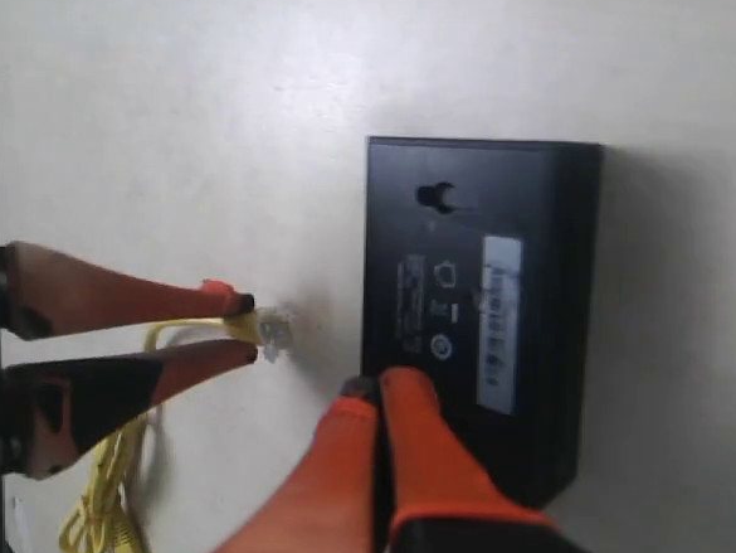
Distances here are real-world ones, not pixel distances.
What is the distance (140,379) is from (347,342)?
0.206ft

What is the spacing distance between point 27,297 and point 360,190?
3.66 inches

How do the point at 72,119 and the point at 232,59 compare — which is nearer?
the point at 232,59

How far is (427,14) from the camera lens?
166 millimetres

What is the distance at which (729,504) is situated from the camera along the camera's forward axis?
131mm

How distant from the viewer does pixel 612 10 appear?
134mm

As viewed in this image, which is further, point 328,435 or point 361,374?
point 361,374

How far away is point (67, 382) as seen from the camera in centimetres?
15.8

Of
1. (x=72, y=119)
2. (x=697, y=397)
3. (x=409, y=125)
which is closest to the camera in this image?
(x=697, y=397)

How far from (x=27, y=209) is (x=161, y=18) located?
18.2cm

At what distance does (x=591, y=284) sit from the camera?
14.0 cm

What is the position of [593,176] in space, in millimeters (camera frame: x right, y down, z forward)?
(47, -21, 128)

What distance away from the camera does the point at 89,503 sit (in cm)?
31.4

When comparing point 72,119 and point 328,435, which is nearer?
point 328,435

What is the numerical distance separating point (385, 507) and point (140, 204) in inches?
8.58

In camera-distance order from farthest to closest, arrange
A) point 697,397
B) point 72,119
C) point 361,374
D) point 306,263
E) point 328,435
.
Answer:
point 72,119 > point 306,263 > point 361,374 > point 697,397 > point 328,435

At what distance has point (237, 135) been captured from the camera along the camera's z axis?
22.7 cm

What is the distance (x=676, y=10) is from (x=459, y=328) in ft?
0.258

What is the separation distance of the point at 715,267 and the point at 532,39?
0.066 meters

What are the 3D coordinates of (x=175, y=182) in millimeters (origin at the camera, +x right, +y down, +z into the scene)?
(-80, -39, 259)

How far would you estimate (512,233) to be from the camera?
0.120 m

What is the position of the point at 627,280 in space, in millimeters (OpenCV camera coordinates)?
(58, 1, 139)

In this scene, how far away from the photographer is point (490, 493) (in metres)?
0.079
